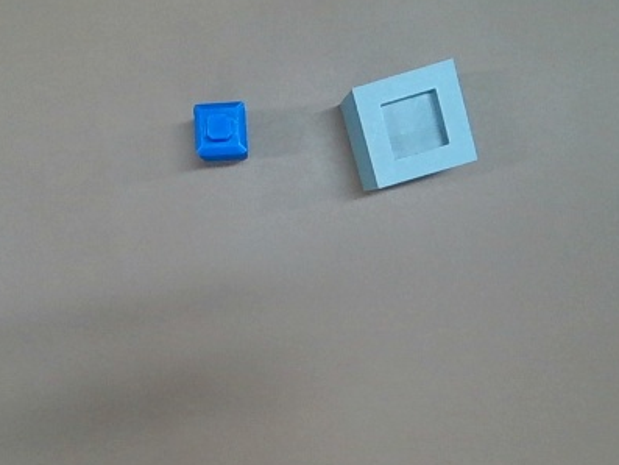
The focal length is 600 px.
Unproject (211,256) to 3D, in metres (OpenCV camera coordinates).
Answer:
(-0.101, 0.025, 0.608)

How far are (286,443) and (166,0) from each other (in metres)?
0.465

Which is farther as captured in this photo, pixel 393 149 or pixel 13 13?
pixel 13 13

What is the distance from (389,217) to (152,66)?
0.923 feet

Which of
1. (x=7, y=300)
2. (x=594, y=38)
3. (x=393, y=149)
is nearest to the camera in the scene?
(x=393, y=149)

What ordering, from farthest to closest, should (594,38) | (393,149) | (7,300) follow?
(594,38) → (7,300) → (393,149)

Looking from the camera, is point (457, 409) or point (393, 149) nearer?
point (393, 149)

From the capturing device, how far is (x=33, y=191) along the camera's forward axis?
0.593 m

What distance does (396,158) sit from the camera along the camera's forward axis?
0.552m

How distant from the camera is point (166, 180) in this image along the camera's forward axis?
1.981ft

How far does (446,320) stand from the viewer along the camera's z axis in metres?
0.623

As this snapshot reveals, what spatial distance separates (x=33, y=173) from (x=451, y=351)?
1.522 feet

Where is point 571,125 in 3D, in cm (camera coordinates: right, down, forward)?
(25.6, -10.4, 63.2)

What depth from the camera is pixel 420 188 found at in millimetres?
621

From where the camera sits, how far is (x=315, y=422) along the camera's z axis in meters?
0.614

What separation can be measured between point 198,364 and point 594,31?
511mm

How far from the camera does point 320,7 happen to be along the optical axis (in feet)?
2.014

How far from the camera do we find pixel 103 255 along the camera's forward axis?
598 millimetres

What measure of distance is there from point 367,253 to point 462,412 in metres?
0.193

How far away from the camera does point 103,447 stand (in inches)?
23.49

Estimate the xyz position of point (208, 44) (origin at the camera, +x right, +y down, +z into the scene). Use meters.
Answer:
(-0.102, -0.186, 0.607)

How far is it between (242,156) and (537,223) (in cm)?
30.2

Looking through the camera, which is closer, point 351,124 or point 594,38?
point 351,124
